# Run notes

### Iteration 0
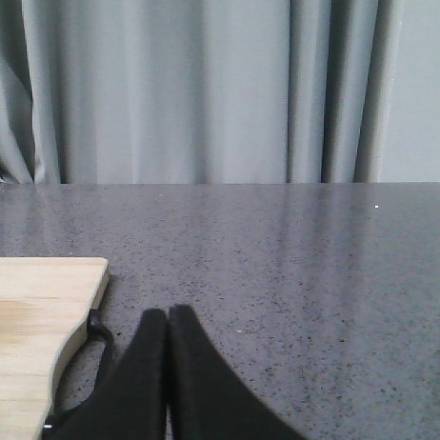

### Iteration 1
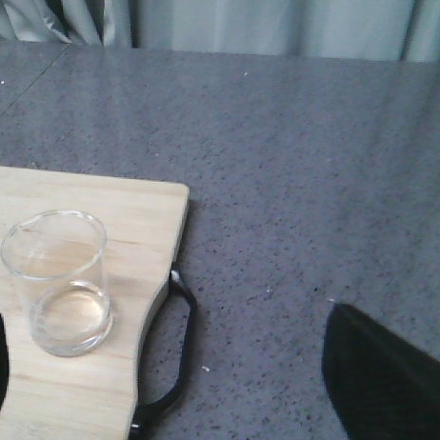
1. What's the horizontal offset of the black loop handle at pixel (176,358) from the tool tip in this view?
Right 0.5 cm.
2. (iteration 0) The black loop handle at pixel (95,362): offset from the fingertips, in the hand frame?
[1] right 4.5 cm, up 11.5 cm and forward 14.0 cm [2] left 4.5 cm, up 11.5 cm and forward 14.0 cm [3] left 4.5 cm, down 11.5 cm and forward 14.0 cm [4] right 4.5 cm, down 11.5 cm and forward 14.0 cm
3
